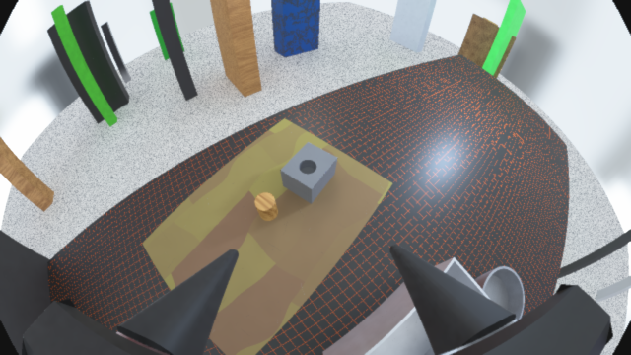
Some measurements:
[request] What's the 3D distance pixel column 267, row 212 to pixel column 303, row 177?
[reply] Roughly 7 cm
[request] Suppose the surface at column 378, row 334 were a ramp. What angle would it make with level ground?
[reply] Roughly 90 degrees
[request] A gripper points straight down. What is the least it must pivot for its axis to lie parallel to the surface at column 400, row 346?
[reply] Roughly 90 degrees
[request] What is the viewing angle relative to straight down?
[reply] Roughly 34 degrees
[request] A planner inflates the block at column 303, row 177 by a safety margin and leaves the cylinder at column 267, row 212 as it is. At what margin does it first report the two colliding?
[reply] Roughly 4 cm
